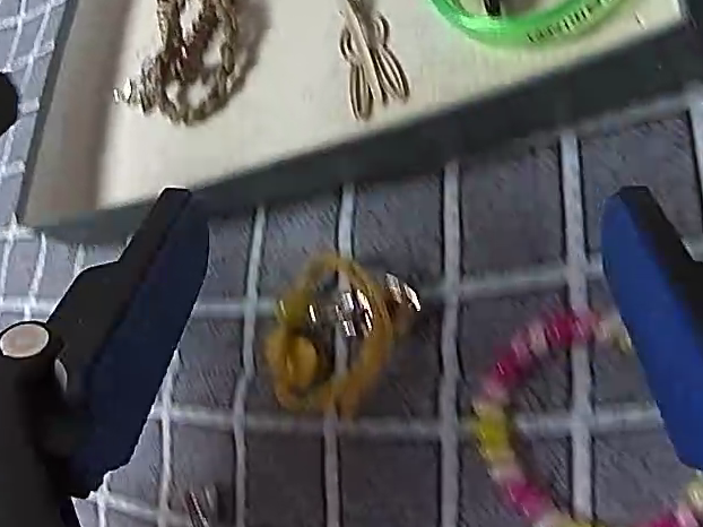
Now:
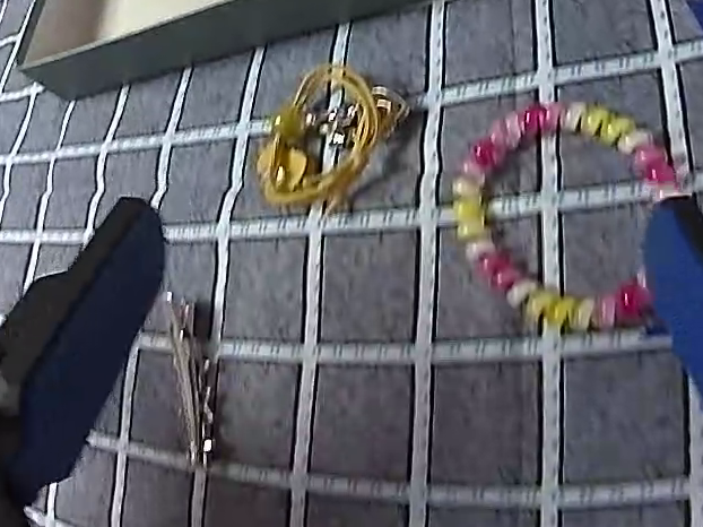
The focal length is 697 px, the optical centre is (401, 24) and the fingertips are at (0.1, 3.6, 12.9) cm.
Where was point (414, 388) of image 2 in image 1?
out of view
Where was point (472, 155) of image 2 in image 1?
[494, 373]
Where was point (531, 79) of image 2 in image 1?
[560, 271]
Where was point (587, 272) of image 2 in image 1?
[622, 498]
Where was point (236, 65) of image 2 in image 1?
[239, 225]
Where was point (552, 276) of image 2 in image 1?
[583, 503]
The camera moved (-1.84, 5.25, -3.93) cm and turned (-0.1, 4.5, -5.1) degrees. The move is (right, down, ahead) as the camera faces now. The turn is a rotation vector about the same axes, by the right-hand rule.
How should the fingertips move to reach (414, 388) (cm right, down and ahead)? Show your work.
Same point in image 1: out of view, so can't triangulate
Depth: about 18.2 cm
Right of the camera: about 0.4 cm
Down from the camera: about 10.5 cm
From the fingertips = (right, down, depth) - fingertips = (0.4, 10.5, 18.2) - (0.1, 3.6, 12.9) = (0.3, 6.9, 5.3) cm
Would the fingertips close on that exact spot? no
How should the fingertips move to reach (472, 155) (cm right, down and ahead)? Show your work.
Same point in image 1: (494, 373)
Lens distortion: too large to triangulate
Depth: about 20.6 cm
Right of the camera = (x - centre x) * depth / focal length = (472 - 401) * 20.6 / 697 = 2.1 cm
Down from the camera = (y - centre y) * depth / focal length = (155 - 24) * 20.6 / 697 = 3.9 cm
From the fingertips = (right, down, depth) - fingertips = (2.1, 3.9, 20.6) - (0.1, 3.6, 12.9) = (2.0, 0.3, 7.7) cm
Would the fingertips close on that exact spot? no
